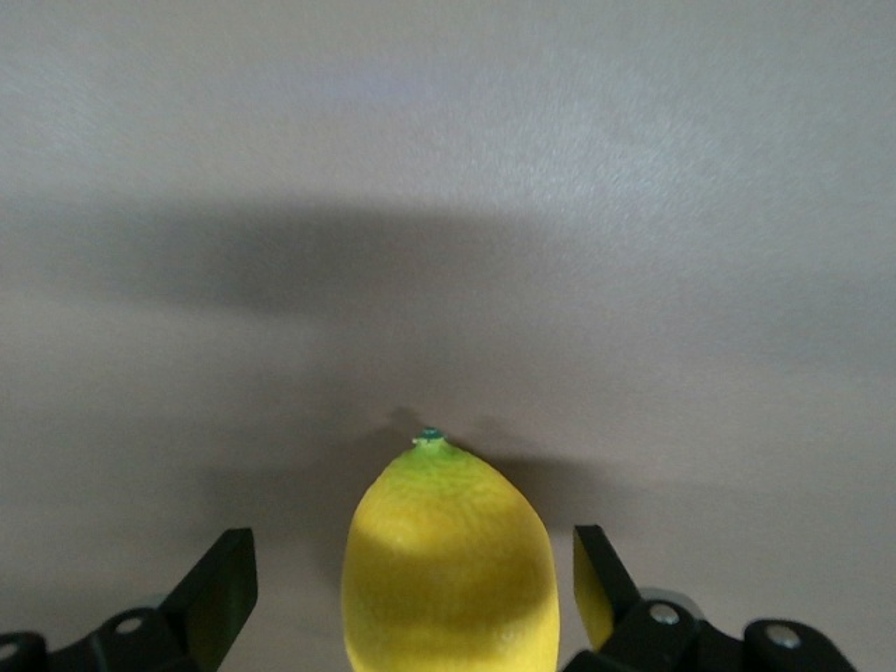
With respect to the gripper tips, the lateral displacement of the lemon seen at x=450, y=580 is 10 mm right.
